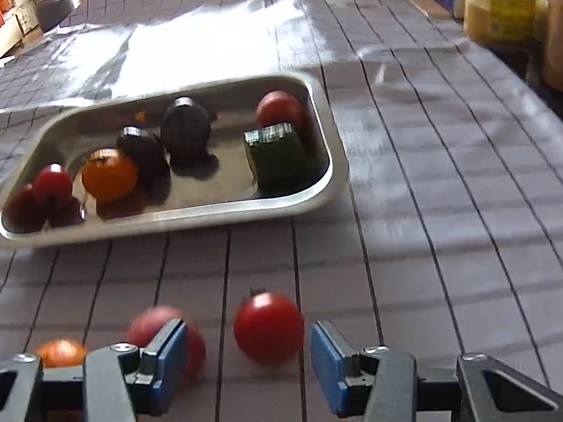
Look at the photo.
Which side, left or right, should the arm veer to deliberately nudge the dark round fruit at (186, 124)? Left
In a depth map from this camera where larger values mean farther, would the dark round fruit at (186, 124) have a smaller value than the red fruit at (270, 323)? No
